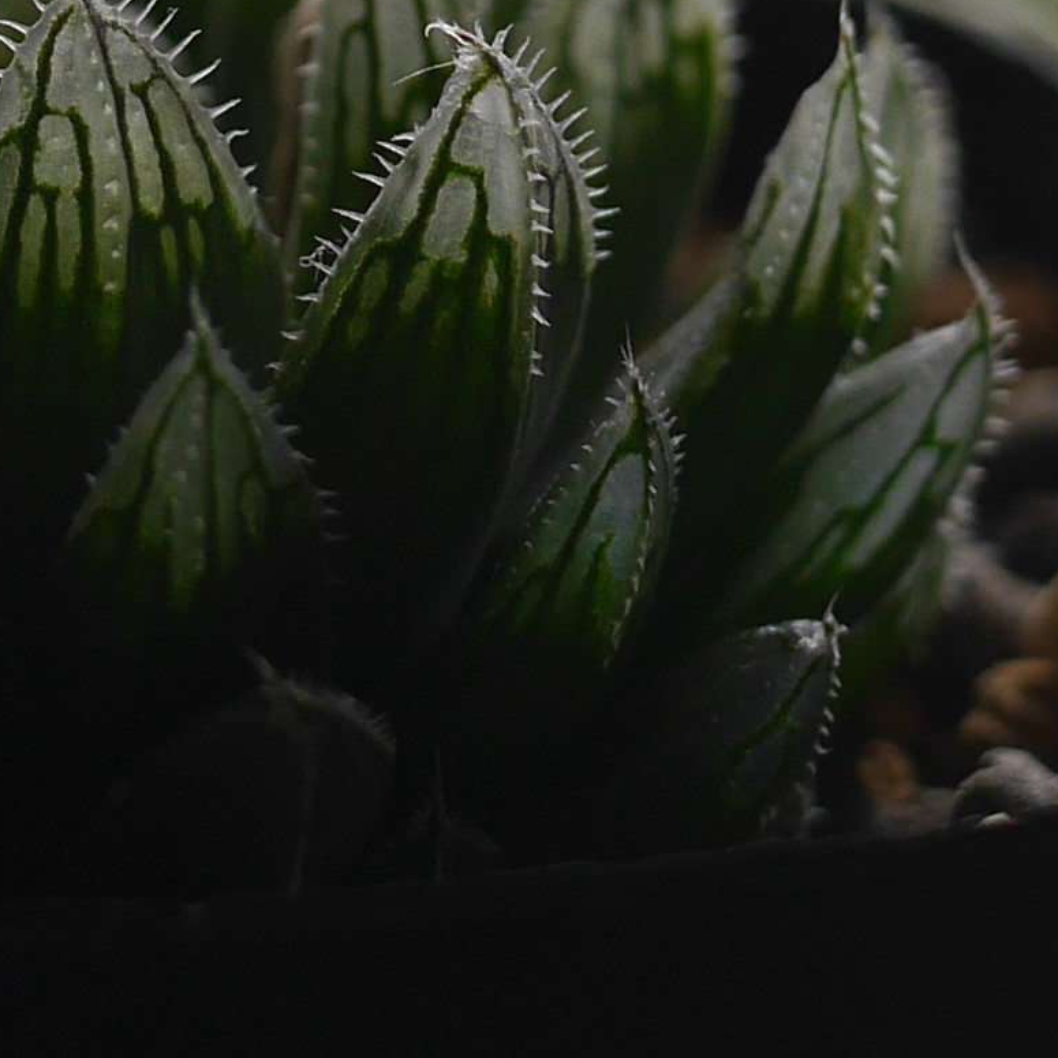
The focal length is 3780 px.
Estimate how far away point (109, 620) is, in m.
0.102
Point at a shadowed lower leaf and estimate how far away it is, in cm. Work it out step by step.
Position in the image: (561, 598)
Edges: (470, 792), (654, 393)
Apparent size = √((654 − 470)² + (792 − 393)²) = 439 px
Actual size ≈ 1.2 cm
Depth = focal length × actual size ÷ apparent size = 3780 × 1.2 ÷ 439 = 10.3 cm
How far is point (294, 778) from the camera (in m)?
0.099
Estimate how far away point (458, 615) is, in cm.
10.7
